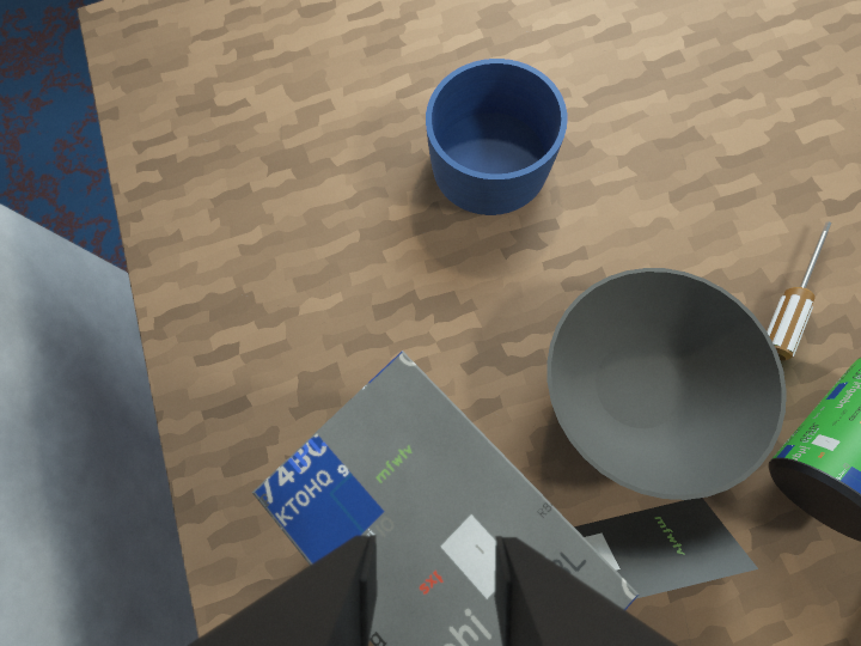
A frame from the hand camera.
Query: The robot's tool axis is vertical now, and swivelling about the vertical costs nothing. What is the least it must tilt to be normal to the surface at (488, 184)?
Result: 89°
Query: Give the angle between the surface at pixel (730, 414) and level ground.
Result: 51°
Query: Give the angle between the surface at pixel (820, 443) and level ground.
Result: 62°
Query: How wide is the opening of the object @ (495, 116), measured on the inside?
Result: 10.1cm
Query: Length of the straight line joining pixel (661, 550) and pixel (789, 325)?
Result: 19.6cm
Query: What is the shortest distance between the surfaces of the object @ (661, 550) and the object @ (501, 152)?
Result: 25.8cm
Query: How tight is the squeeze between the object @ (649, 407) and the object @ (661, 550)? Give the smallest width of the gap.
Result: 3.3cm
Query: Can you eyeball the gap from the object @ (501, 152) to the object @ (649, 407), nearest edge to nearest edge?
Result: 9.7cm
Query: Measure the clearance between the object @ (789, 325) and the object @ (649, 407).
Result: 3.4cm
